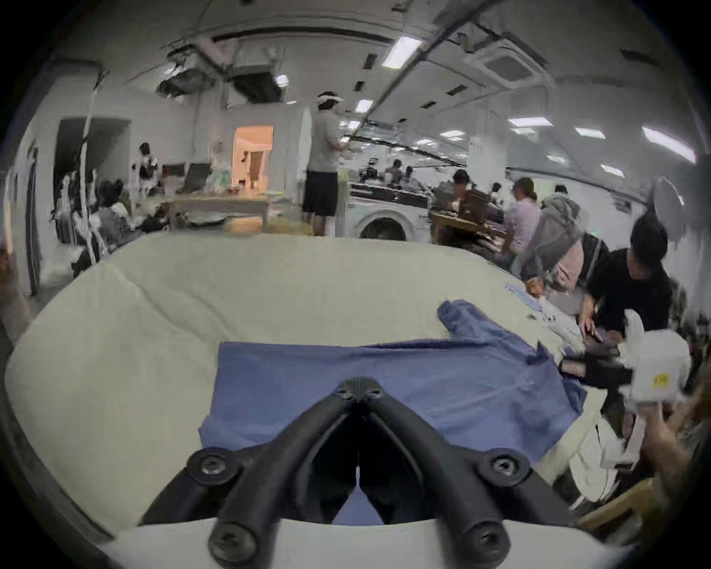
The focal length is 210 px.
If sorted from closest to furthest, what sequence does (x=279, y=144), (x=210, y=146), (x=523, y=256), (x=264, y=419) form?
(x=264, y=419) < (x=523, y=256) < (x=210, y=146) < (x=279, y=144)

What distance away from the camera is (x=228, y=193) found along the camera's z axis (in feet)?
3.190

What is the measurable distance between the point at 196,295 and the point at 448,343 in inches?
21.70

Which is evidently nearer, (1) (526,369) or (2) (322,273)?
(1) (526,369)

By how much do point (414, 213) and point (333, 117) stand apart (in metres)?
1.219

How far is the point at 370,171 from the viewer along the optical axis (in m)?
2.328

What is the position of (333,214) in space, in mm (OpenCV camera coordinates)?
(-218, -695, 1991)

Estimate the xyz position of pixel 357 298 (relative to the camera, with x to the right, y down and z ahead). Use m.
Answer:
(0.003, 0.033, 0.517)

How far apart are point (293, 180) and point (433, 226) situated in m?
5.145

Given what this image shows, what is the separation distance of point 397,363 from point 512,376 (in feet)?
0.799

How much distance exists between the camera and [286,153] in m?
4.883

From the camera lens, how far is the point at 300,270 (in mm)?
611

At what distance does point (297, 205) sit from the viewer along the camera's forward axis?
565.0 centimetres

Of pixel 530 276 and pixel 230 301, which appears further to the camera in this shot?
pixel 530 276

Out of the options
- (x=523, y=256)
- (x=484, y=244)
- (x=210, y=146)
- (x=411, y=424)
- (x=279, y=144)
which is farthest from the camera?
(x=279, y=144)

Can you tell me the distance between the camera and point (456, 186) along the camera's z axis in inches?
81.65

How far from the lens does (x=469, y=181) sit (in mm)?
1982

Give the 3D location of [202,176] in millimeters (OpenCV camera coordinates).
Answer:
(-1086, -775, 1105)

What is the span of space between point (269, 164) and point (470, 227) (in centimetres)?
562.4

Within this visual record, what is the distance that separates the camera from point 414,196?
1332 millimetres

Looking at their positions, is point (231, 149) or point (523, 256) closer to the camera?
point (523, 256)

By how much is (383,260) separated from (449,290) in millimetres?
284

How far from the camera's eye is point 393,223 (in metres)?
1.404
